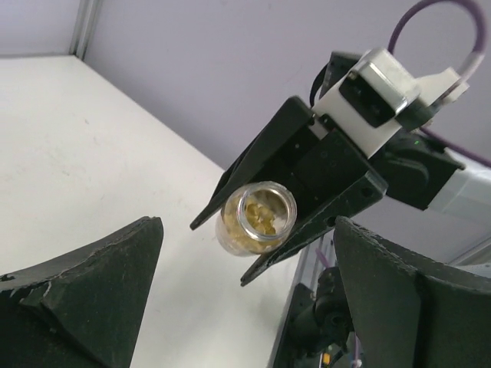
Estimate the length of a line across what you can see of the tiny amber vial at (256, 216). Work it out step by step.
True size ≈ 4.7 cm
Opposite edges: (256, 183), (256, 254)
Apparent size = 254 − 183 = 71 px
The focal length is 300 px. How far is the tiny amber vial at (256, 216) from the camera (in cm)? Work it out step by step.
Distance from the camera = focal length × true size / apparent size = 300 × 4.7 / 71 = 19.9 cm
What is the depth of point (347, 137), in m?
0.234
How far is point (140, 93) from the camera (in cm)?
73.9
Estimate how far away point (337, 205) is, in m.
0.221
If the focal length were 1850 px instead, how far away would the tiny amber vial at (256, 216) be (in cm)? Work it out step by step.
Distance from the camera = focal length × true size / apparent size = 1850 × 4.7 / 71 = 122.5 cm
